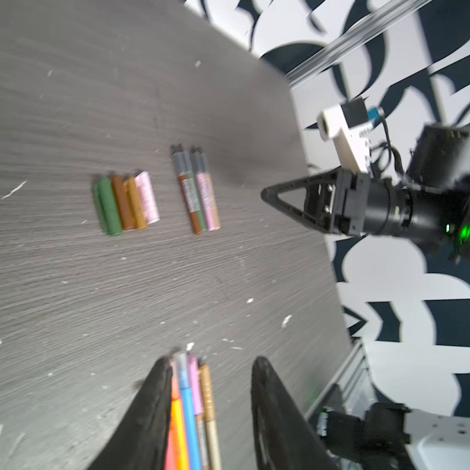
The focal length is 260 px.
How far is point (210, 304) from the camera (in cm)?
36.4
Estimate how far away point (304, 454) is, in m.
0.056
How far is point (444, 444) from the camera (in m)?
0.344
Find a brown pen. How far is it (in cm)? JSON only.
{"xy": [191, 201], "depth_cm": 36.6}
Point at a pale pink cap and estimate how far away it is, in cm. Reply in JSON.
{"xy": [141, 180], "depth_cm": 31.5}
